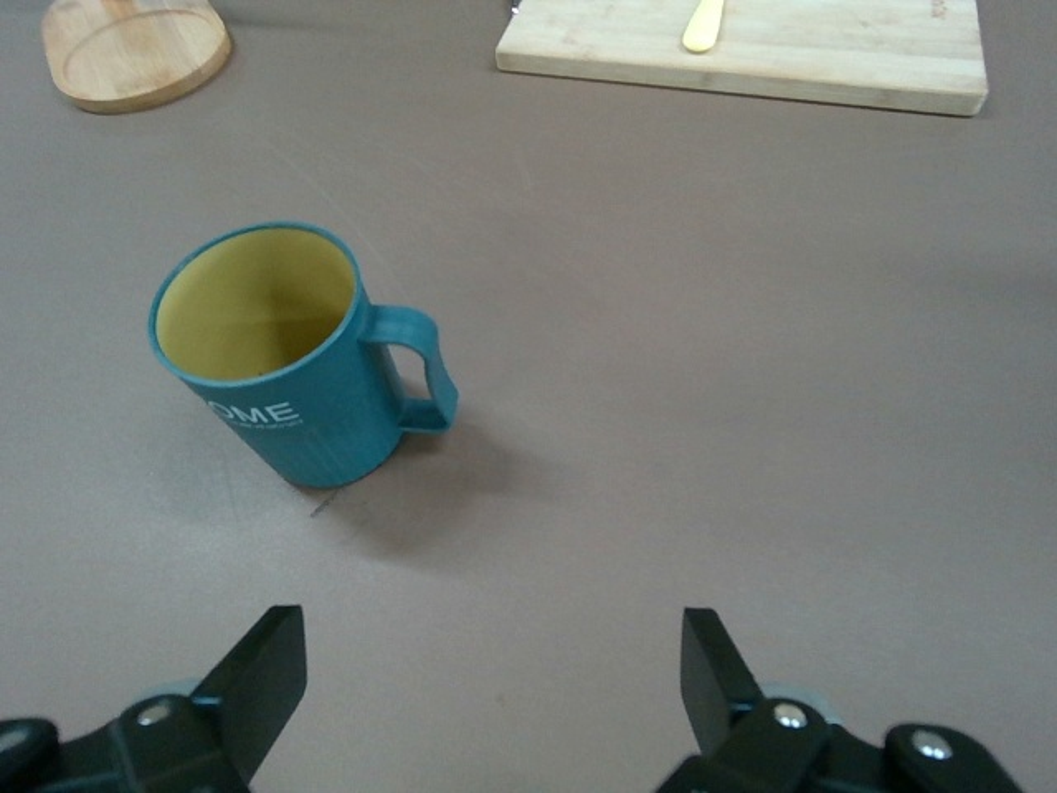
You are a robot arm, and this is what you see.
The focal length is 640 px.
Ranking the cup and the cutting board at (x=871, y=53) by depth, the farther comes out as the cutting board.
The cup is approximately 7.7 cm in width.
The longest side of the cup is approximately 11.8 cm.
